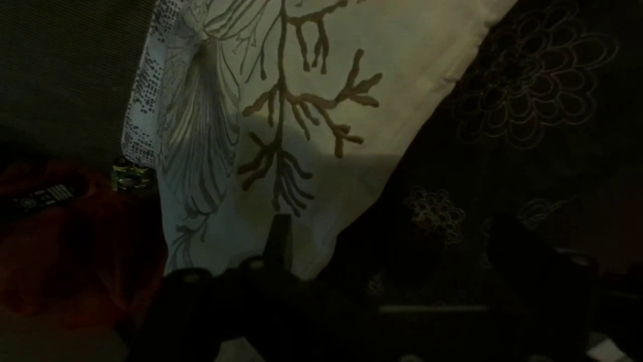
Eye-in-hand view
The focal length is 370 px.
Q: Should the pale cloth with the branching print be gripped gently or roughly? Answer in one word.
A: Gently
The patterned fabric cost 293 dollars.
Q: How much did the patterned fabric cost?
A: 293 dollars
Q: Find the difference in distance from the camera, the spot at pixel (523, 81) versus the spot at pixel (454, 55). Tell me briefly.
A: Close to 0.062 metres.
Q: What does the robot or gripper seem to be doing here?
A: It seems to be reaching toward some patterned fabric, perhaps to pick it up or move it.
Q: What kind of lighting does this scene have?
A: Very dim lighting
